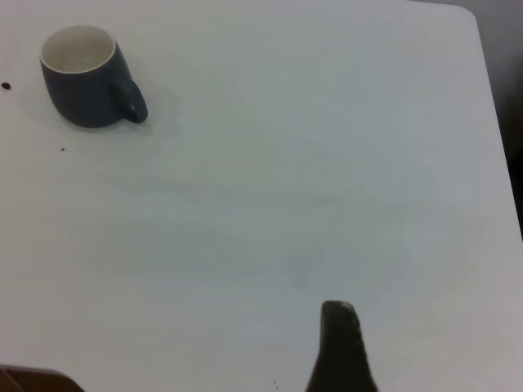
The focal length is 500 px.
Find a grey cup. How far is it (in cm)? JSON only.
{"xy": [82, 86], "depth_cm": 53.3}
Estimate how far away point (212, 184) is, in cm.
56.3
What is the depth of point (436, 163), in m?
0.59
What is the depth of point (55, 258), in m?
0.51
